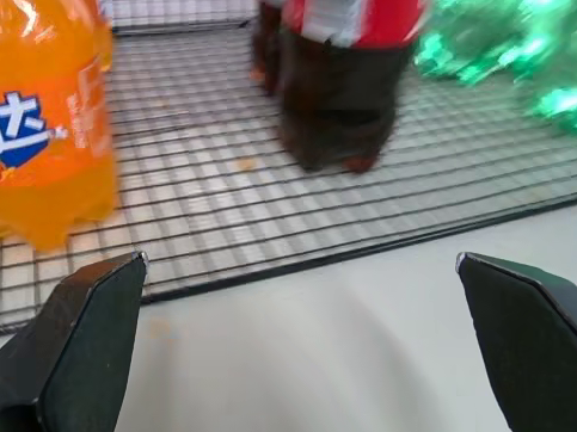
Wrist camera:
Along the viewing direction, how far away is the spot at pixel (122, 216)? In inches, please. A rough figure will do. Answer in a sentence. The spot at pixel (122, 216) appears at a camera distance of 8 in.
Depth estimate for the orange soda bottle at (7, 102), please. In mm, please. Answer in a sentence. The orange soda bottle at (7, 102) lies at roughly 149 mm from the camera.
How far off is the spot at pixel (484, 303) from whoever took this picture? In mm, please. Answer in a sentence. From the lens, the spot at pixel (484, 303) is about 95 mm away.
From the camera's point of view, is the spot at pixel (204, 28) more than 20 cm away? Yes.
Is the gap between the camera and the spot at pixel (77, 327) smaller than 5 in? Yes.
